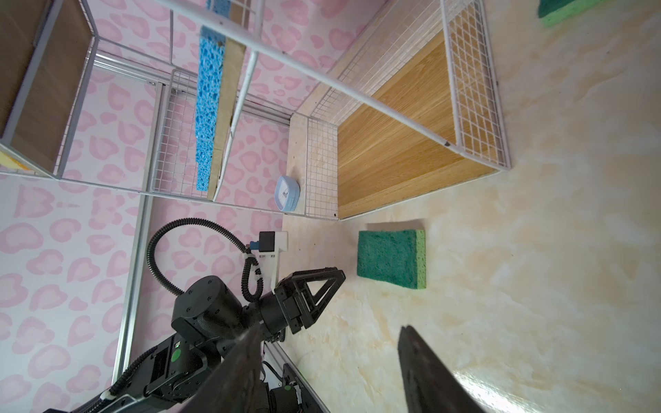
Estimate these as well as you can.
Q: gripper-frame offset to the blue sponge near (212, 49)? Report lengths in centimeters. A rough figure will do. Don't use digits.
A: Left seven centimetres, then up ten centimetres, then forward ten centimetres
Q: From the tips of the fingers, how far is it to the green sponge near (391, 253)? Report lengths in centimeters. A rough figure will do. Don't use digits.
A: Twenty-four centimetres
